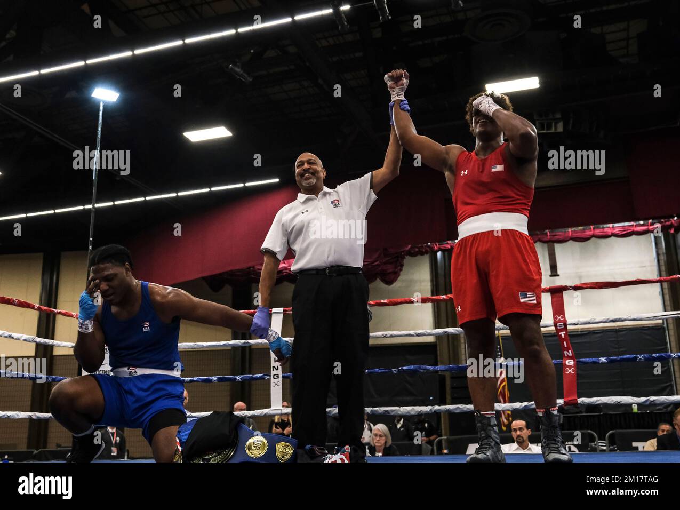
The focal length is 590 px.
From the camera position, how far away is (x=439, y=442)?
767cm

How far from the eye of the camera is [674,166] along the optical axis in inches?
240

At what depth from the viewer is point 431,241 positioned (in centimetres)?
676

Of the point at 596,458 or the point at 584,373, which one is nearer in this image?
the point at 596,458

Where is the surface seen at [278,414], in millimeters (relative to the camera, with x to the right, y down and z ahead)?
(-387, 999, 3677)

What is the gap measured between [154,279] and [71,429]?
647 centimetres

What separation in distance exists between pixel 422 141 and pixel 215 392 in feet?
27.6

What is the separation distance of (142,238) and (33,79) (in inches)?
157

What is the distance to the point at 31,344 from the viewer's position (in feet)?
33.8

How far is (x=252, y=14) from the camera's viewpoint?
16.3 feet

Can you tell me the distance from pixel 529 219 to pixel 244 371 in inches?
217

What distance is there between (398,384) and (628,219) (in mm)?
4315

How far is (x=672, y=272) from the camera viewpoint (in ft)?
27.8

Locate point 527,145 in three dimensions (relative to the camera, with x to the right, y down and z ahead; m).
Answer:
(0.66, -0.39, 2.09)

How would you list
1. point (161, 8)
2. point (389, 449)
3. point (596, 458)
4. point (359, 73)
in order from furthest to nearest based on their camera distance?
point (359, 73)
point (161, 8)
point (389, 449)
point (596, 458)

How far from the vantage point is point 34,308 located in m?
3.96

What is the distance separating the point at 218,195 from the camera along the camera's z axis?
27.2ft

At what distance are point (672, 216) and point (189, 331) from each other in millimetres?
7731

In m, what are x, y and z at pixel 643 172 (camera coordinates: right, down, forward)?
(3.22, -0.87, 6.24)

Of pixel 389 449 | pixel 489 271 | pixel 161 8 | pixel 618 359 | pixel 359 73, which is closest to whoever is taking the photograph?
pixel 489 271

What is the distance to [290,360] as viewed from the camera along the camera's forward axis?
2.39m

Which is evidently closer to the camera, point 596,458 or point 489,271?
point 489,271

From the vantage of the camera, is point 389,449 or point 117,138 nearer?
point 389,449
